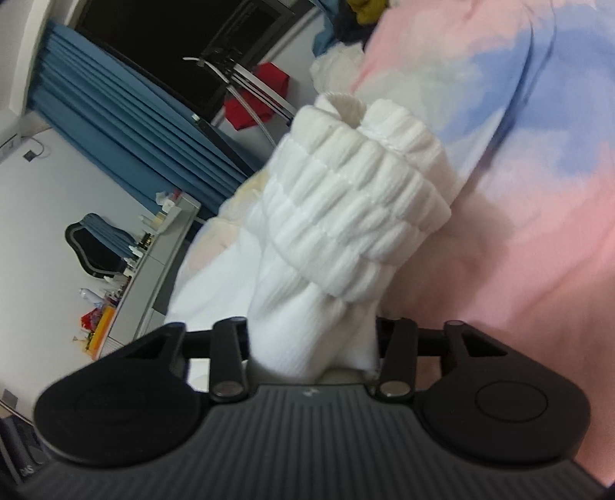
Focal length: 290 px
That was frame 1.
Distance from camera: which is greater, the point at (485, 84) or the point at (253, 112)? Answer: My answer is the point at (253, 112).
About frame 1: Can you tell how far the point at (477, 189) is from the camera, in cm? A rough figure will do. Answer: 17cm.
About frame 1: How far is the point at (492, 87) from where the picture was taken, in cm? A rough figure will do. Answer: Maybe 19cm.
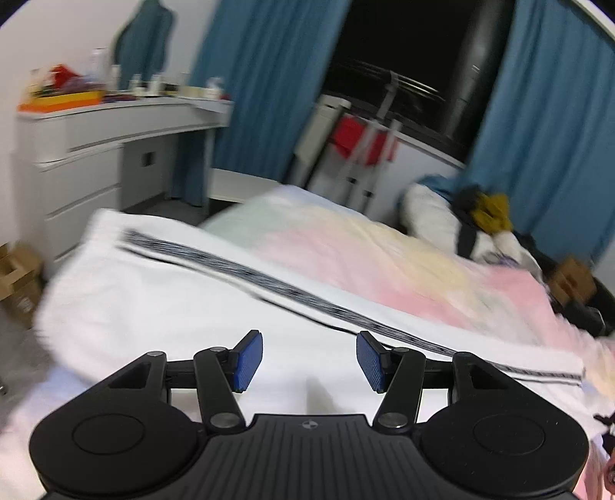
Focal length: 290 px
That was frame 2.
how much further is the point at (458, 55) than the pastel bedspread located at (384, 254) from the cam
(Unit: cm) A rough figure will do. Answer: Around 65cm deeper.
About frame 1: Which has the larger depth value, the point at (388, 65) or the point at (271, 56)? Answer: Farther: the point at (271, 56)
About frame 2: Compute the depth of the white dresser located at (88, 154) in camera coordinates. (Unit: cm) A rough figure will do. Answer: About 74cm.
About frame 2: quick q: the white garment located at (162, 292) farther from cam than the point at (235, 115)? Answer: nope
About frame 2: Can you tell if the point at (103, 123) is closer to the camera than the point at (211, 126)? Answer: yep
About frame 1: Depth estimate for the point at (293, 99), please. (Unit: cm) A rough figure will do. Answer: Depth: 148cm.
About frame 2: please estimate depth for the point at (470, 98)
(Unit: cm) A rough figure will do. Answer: Estimated at 138cm.
